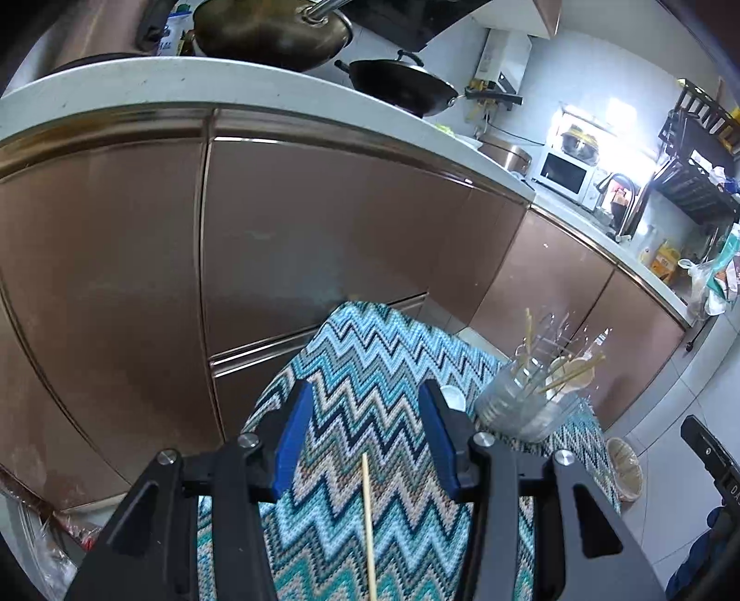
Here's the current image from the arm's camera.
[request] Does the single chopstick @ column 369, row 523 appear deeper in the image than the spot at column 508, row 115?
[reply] no
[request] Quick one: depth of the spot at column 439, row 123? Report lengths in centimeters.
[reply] 115.1 cm
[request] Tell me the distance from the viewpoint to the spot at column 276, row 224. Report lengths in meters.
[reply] 0.325 m
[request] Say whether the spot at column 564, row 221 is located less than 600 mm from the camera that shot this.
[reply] no
